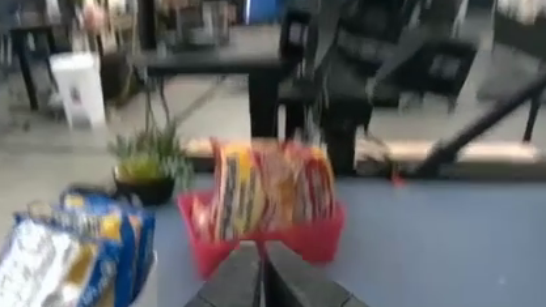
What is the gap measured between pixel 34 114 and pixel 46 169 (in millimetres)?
1596

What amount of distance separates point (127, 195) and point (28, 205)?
7.170 feet

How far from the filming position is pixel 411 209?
631mm

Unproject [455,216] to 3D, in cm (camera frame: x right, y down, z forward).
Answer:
(24.9, 8.8, 61.3)

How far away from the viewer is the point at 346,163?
2.425 feet

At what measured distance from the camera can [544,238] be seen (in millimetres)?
559

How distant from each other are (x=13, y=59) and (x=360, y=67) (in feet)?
14.53

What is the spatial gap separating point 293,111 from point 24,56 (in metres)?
3.93

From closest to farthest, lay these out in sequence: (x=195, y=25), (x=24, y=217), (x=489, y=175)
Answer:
1. (x=24, y=217)
2. (x=489, y=175)
3. (x=195, y=25)

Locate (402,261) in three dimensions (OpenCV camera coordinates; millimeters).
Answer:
(151, 129, 513)

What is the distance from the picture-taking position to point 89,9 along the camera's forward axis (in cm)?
457.8

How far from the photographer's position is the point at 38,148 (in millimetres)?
3361

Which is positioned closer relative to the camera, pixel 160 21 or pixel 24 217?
pixel 24 217

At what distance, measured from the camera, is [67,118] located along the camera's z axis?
12.911 feet

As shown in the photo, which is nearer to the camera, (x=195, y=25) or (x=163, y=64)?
(x=163, y=64)

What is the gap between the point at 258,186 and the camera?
0.46 meters

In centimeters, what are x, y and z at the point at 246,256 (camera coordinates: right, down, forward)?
(-0.6, 2.3, 9.4)

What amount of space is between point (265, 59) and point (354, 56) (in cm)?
66.5

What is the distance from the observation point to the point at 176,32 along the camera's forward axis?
1.26 meters

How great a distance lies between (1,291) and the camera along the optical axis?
1.039 ft

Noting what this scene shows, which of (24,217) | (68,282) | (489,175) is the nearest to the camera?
(68,282)

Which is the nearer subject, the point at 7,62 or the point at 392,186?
the point at 392,186

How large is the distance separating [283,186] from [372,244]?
0.15 meters
